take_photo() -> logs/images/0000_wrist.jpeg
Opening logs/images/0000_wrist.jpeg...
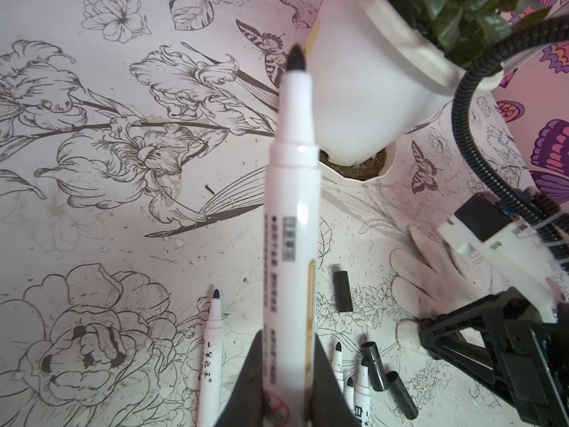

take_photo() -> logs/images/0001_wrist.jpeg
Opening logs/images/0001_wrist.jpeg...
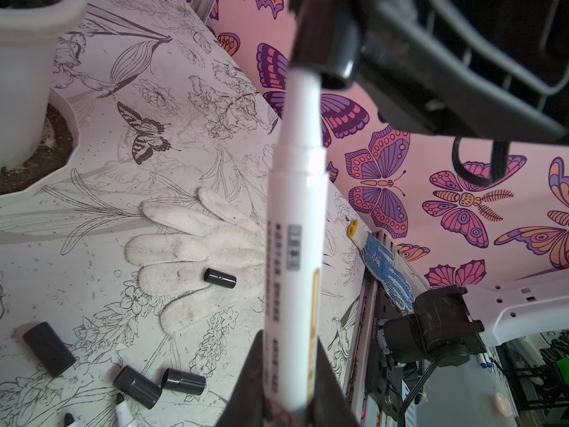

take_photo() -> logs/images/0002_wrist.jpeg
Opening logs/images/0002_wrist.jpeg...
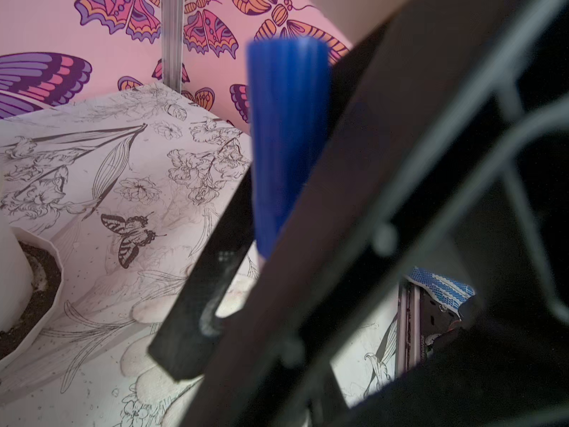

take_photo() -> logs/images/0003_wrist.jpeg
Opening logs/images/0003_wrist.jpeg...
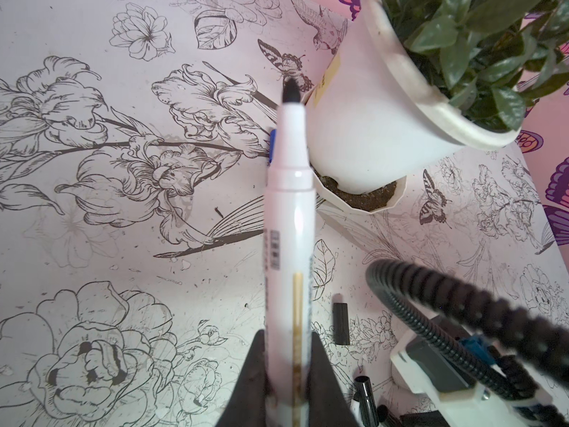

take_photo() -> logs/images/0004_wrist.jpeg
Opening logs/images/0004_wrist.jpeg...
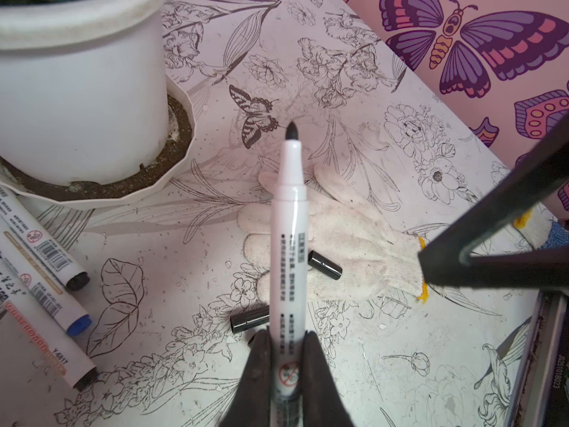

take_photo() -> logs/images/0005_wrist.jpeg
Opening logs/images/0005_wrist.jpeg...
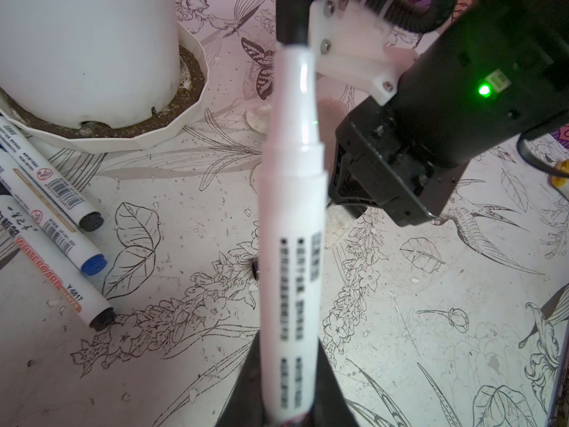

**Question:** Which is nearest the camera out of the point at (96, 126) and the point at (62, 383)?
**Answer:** The point at (62, 383)

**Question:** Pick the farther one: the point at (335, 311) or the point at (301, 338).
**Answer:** The point at (335, 311)

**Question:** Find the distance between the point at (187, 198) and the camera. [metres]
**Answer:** 0.194m

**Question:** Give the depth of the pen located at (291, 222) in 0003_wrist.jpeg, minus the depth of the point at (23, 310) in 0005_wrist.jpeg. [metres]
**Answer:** -0.086m

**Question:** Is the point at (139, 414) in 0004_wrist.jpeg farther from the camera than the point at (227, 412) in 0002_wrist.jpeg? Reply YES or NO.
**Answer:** YES

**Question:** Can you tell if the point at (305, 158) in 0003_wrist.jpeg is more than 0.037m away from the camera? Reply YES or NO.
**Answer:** YES

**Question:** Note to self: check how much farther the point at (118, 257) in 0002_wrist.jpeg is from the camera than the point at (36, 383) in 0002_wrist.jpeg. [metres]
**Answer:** 0.092m

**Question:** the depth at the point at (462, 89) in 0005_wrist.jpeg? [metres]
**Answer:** 0.098m

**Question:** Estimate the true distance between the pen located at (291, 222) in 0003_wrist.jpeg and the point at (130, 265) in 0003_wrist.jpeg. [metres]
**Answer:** 0.172m

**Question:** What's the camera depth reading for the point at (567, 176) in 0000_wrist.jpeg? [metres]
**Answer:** 0.496m

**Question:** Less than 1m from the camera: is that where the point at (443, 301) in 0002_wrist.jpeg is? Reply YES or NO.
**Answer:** YES

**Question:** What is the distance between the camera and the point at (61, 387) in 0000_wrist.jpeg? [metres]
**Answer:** 0.140m

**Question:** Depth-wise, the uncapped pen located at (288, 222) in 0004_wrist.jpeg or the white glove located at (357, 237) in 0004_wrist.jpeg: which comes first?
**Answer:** The uncapped pen

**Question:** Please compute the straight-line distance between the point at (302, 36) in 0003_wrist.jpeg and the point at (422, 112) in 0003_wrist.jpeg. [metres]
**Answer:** 0.262m

